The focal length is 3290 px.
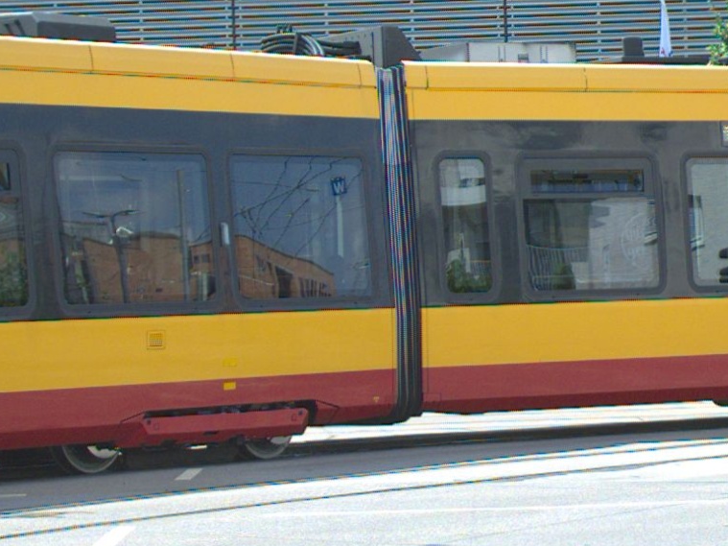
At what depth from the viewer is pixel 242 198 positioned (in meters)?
29.4

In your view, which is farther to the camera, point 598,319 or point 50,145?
point 598,319

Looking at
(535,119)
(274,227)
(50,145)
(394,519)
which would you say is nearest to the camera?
(394,519)

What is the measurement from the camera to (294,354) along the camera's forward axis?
87.0ft

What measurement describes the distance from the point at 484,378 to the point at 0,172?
452cm

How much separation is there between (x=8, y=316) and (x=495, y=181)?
5.94m

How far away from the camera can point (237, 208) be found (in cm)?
2945

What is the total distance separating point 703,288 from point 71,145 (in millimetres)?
7252

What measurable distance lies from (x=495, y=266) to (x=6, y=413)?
5.87 m

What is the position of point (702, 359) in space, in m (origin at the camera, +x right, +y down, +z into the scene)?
(3.04, 0.77, 29.49)

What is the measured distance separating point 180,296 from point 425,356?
300cm

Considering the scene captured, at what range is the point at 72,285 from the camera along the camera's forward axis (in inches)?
973

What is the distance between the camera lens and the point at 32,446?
24314 millimetres

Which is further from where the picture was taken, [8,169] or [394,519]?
[8,169]

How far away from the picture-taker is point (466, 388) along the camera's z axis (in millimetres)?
28334

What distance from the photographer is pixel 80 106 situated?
975 inches

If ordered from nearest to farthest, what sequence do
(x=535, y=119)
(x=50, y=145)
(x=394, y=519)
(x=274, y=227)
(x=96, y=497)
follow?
(x=394, y=519) → (x=96, y=497) → (x=50, y=145) → (x=274, y=227) → (x=535, y=119)

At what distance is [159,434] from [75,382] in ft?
3.65

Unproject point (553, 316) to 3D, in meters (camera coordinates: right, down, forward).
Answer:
(1.66, 0.37, 28.70)

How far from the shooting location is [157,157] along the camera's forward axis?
25.5 metres

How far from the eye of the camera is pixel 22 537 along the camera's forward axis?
18.9m

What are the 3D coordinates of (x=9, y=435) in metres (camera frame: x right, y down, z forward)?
(-2.57, 1.17, 23.95)
